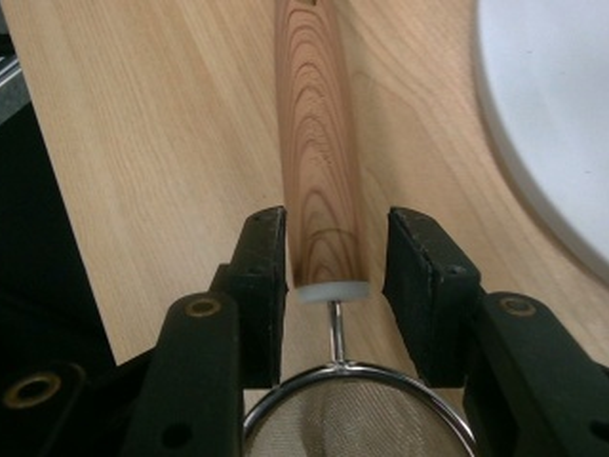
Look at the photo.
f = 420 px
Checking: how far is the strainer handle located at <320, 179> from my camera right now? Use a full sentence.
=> Looking through the camera, the strainer handle located at <320, 179> is about 0.116 m away.
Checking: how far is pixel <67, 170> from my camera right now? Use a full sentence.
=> Looking through the camera, pixel <67, 170> is about 0.174 m away.
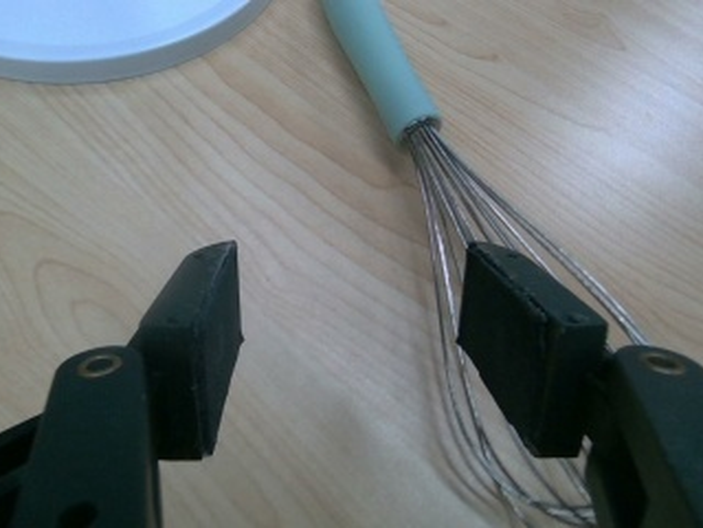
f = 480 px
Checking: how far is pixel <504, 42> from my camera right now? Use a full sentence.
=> Looking through the camera, pixel <504, 42> is about 0.255 m away.
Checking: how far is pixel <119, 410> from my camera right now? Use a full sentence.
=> Looking through the camera, pixel <119, 410> is about 0.058 m away.
